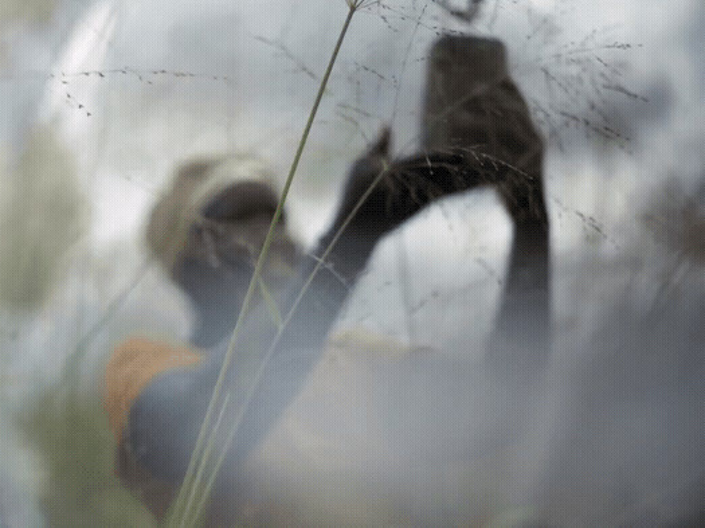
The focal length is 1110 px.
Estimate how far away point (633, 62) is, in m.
1.822
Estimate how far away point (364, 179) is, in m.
1.783
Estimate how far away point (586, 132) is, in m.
1.789
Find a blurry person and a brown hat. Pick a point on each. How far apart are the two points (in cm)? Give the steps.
Blurry person: pixel (226, 265), depth ≈ 183.2 cm
Brown hat: pixel (196, 198), depth ≈ 182.3 cm
Gap across the image ≈ 12.0 cm
Depth gap = 183.2 - 182.3 = 0.9 cm
Straight-line distance = √(gap across the image² + depth gap²) = √(12.0² + 0.9²) = 12.0 cm
